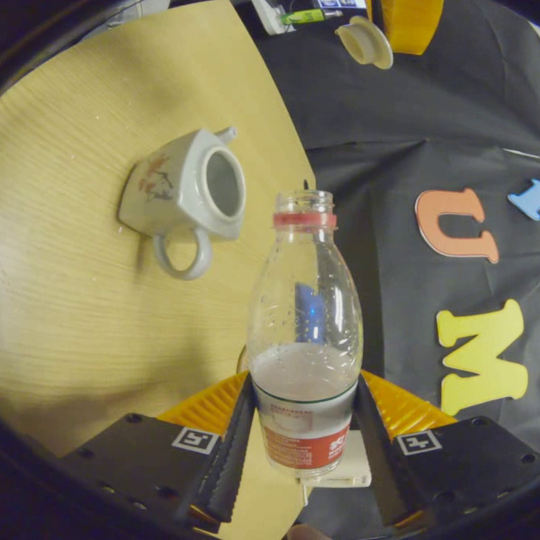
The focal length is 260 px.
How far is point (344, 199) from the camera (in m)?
0.725
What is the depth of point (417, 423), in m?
0.083
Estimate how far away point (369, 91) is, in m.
0.683
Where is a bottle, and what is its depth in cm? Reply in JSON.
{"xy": [305, 325], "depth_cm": 10.6}
